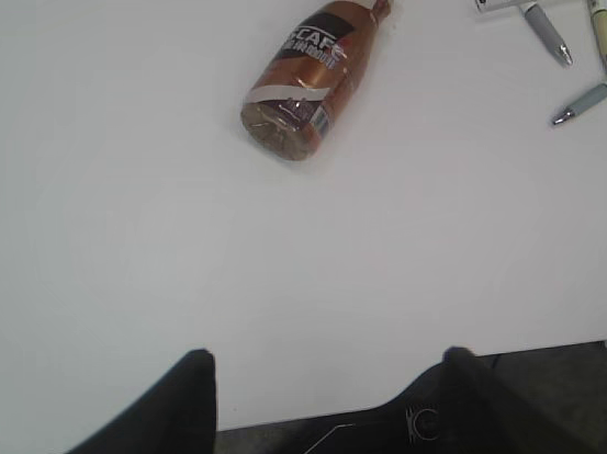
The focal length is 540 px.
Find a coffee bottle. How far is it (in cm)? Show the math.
Position in the image: (312, 68)
Edges: (283, 44), (354, 92)
Apparent size = √((354 − 283)² + (92 − 44)²) = 86 px
Actual size ≈ 5.7 cm
Depth = focal length × actual size ÷ apparent size = 540 × 5.7 ÷ 86 = 35.8 cm
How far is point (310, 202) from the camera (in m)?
0.385
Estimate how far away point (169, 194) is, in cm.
37.3
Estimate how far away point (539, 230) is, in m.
0.405
